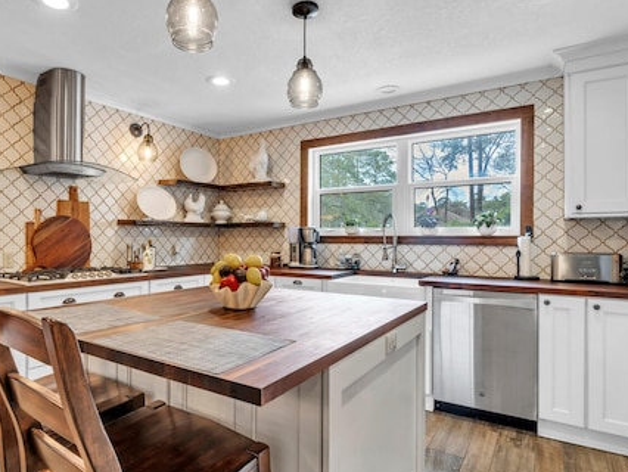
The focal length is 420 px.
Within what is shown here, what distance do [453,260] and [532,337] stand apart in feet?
3.02

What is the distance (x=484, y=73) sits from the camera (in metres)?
3.21

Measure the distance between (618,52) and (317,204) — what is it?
2.47m

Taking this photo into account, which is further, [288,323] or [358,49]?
[358,49]

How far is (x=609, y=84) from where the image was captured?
2801 millimetres

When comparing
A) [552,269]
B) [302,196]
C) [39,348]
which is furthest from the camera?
[302,196]

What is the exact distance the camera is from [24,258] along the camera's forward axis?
9.51 ft

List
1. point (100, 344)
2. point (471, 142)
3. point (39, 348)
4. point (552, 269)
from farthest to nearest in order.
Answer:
point (471, 142)
point (552, 269)
point (100, 344)
point (39, 348)

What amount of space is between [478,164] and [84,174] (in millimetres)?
3131

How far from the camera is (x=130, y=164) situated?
12.2 ft

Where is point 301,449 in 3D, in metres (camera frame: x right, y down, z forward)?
(-0.04, 0.59, 1.14)

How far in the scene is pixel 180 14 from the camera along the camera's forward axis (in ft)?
4.26

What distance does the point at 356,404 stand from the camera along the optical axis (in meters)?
1.31

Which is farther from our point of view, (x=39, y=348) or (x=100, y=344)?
(x=100, y=344)

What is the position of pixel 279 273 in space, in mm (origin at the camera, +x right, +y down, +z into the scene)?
(-318, 331, 3631)

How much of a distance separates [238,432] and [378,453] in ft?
1.92

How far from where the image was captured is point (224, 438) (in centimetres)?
110

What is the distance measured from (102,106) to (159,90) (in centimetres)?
57

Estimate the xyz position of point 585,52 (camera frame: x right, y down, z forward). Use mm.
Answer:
(1661, -1132, 2827)

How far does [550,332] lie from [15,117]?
385cm

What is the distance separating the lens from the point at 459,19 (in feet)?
7.95

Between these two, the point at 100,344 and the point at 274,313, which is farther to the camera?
the point at 274,313

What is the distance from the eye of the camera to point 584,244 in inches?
121
